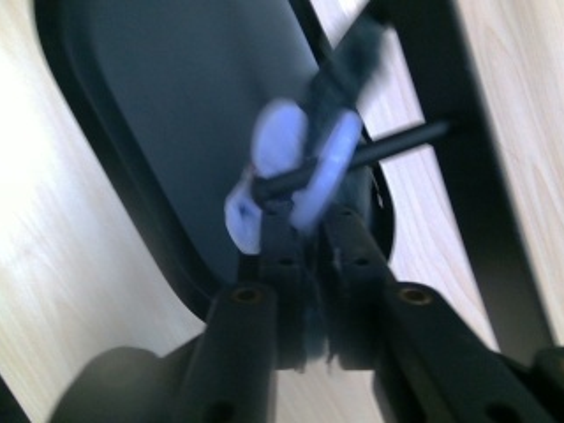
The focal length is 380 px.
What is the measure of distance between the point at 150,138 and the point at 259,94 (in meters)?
0.08

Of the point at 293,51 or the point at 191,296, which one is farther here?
the point at 191,296

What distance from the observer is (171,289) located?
27.8 centimetres

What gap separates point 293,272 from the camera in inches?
3.03

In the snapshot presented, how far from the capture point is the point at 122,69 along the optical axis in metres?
0.25

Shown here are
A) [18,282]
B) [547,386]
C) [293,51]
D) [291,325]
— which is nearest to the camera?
[547,386]

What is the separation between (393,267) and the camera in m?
0.28

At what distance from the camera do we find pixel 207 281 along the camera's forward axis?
10.87 inches

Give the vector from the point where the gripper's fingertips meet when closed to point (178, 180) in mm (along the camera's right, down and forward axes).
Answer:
(-77, -28, 148)

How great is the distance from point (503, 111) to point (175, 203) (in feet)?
0.76

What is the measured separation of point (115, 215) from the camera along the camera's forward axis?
0.27 m

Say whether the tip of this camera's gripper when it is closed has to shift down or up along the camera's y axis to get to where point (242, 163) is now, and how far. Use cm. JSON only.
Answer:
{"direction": "up", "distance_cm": 3.9}

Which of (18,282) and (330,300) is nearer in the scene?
(330,300)

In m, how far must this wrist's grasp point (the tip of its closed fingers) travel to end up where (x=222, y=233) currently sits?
0.16

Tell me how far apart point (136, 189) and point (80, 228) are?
51 millimetres

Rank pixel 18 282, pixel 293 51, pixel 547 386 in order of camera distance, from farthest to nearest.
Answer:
pixel 18 282, pixel 293 51, pixel 547 386

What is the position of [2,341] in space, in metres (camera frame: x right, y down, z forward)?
(-0.212, 0.098, 0.283)

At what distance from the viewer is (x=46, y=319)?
281 millimetres

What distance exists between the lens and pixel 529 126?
10.37 inches

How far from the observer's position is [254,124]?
25.4 centimetres

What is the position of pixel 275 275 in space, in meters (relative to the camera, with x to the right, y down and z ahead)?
(-0.001, 0.013, 0.077)

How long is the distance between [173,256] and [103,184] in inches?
2.75

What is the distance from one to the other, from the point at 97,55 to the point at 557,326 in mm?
384

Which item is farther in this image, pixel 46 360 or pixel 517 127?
pixel 46 360

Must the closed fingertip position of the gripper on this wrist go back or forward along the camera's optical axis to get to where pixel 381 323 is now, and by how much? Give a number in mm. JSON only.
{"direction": "back", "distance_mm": 41}

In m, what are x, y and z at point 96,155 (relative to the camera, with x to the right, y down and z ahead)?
(-0.127, -0.038, 0.257)

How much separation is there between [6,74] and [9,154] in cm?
5.2
